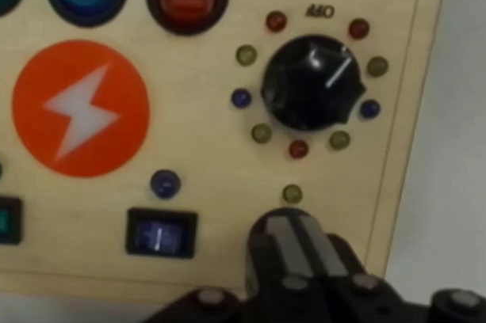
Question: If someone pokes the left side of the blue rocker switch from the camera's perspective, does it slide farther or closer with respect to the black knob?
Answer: closer

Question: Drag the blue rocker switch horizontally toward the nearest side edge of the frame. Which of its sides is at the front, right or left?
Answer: left

